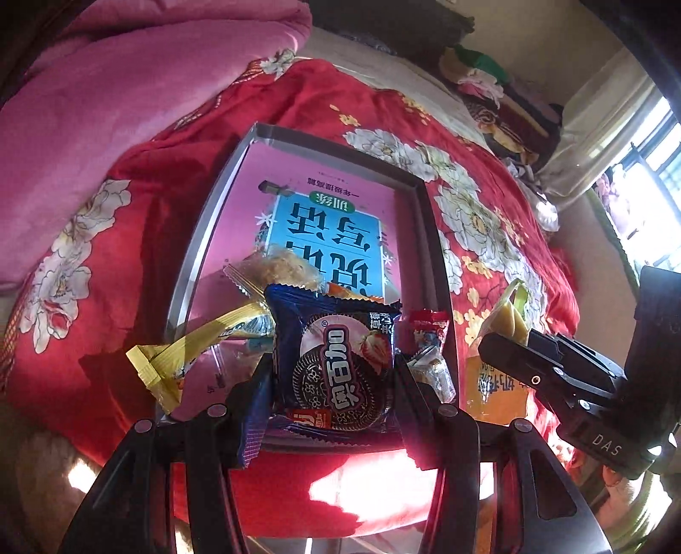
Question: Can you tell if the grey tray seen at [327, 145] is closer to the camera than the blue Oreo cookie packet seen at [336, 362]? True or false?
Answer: false

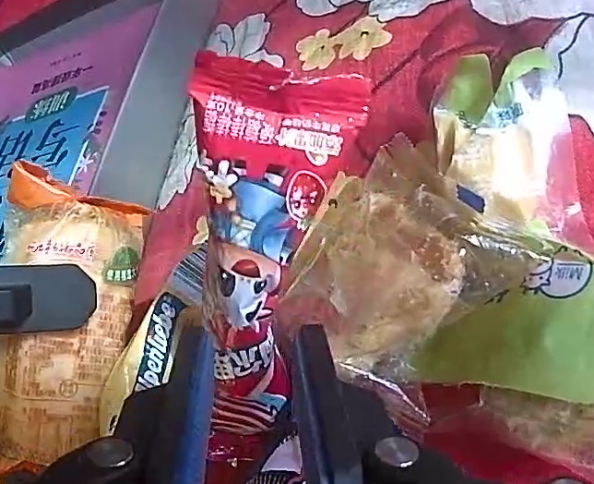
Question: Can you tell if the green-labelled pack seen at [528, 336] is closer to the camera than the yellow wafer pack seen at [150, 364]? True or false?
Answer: true

